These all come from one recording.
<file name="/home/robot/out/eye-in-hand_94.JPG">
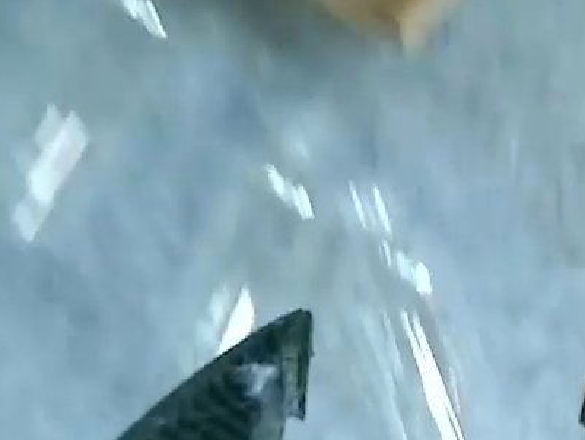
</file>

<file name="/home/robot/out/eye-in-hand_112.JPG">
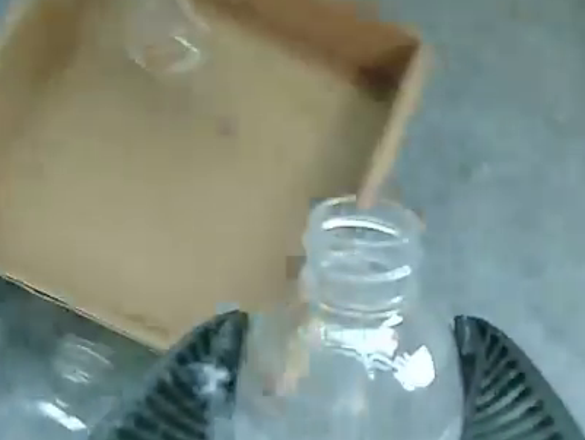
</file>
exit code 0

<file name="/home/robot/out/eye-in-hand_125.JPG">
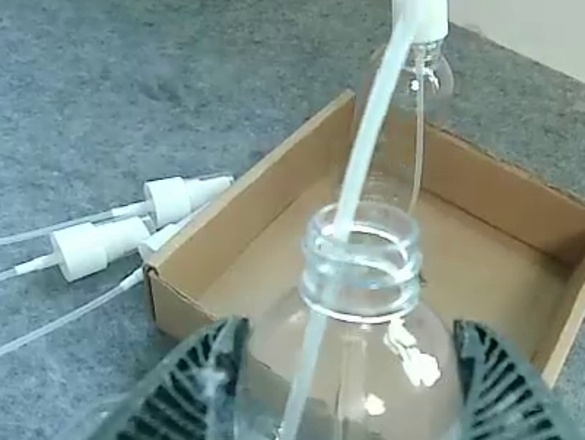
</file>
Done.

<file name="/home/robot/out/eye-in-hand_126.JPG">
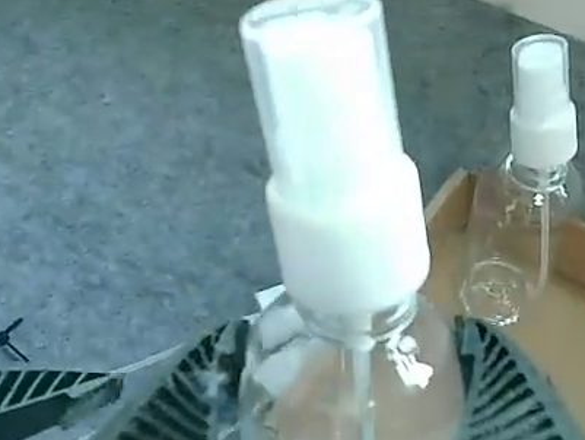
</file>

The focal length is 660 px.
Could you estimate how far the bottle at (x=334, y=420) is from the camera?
about 0.102 m
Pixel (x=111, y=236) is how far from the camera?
about 0.358 m
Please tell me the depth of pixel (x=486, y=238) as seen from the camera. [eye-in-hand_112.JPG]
about 0.295 m
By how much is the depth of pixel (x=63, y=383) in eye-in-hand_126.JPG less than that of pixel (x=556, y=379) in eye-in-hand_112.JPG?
0.114 m
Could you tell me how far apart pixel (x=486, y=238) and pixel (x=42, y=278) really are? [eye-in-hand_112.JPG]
about 0.190 m
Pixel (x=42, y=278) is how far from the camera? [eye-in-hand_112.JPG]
about 0.282 m
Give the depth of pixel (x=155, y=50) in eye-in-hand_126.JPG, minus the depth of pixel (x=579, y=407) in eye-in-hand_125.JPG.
0.168 m
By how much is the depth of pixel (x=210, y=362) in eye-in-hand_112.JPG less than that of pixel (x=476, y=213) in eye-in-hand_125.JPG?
0.231 m
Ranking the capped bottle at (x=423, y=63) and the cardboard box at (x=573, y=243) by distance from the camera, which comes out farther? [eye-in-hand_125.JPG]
the cardboard box
